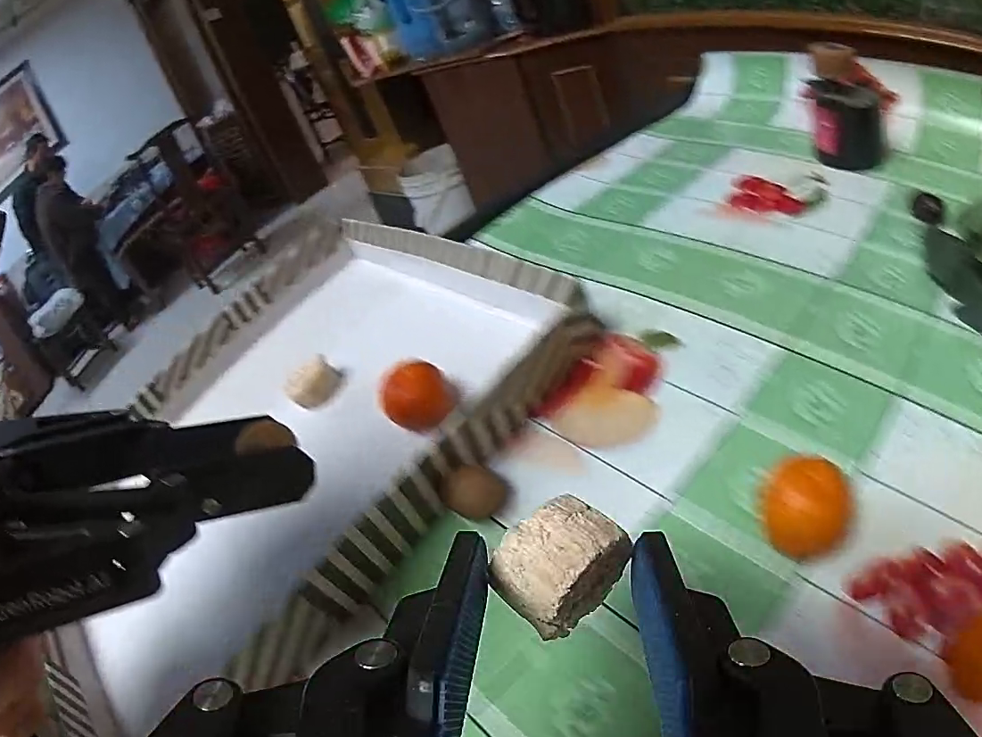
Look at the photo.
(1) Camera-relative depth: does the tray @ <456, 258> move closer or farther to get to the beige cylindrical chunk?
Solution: Closer
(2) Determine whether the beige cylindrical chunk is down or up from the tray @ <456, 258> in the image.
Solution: Down
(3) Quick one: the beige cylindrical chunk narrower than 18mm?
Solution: No
